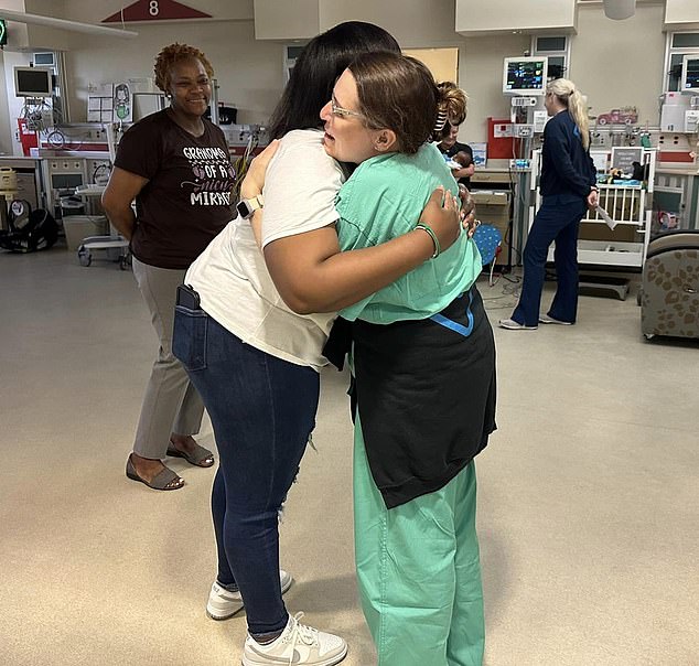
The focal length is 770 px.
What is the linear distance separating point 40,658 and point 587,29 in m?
6.19

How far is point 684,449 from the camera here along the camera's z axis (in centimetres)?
296

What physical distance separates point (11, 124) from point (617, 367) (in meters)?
7.53

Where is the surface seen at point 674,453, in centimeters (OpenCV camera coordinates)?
(123, 46, 292)

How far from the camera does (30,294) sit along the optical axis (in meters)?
5.72

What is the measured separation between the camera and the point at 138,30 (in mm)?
8031

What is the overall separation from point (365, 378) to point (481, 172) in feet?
17.6

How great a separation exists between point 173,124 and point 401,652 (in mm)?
1787

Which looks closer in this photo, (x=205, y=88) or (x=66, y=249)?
(x=205, y=88)

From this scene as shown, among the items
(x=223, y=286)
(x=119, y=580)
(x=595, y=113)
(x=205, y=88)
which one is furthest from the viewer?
(x=595, y=113)

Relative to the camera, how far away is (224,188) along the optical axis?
2619 millimetres

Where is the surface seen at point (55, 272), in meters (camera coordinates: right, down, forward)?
(-2.52, -0.52, 6.59)

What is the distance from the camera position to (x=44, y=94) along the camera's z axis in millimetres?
7984

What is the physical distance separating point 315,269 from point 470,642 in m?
0.94

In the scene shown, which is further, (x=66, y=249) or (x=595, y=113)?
(x=66, y=249)

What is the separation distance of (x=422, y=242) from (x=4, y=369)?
3.35m

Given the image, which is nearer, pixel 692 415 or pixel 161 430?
pixel 161 430

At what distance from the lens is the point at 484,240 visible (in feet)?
17.2

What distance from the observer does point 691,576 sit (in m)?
2.13

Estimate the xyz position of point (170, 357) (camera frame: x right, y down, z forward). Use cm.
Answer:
(-59, 8, 254)

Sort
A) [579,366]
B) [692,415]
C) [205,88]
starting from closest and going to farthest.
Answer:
[205,88], [692,415], [579,366]

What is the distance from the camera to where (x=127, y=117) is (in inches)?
305

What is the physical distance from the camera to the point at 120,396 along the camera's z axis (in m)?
3.57
